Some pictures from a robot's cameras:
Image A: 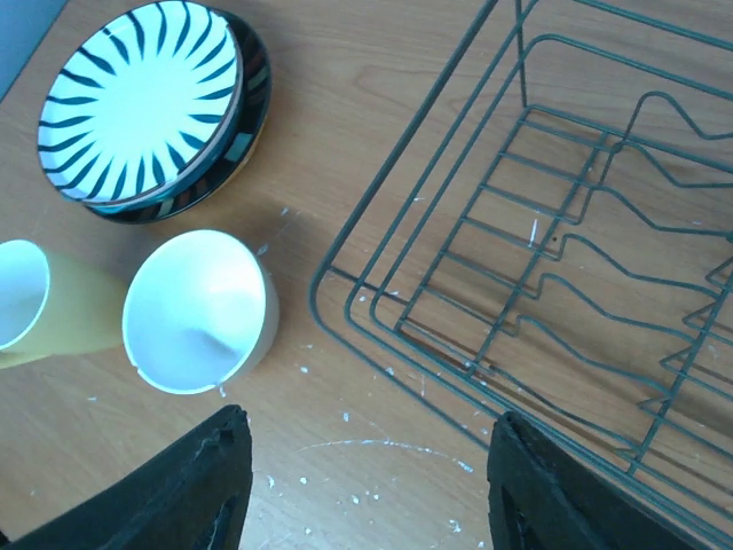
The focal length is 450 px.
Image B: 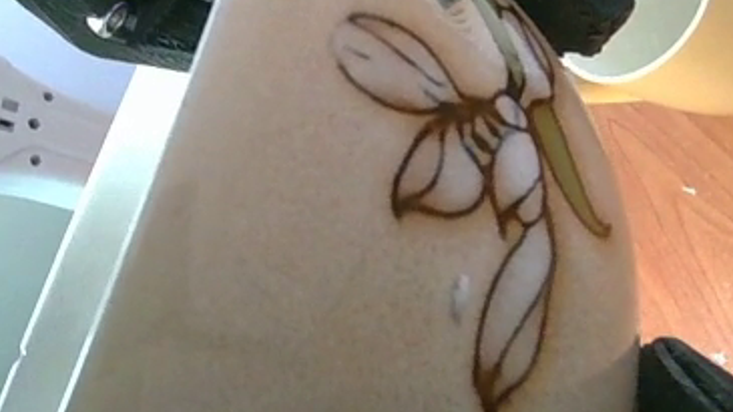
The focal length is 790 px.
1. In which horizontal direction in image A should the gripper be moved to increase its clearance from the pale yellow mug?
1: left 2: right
2
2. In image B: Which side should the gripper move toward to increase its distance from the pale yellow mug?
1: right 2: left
2
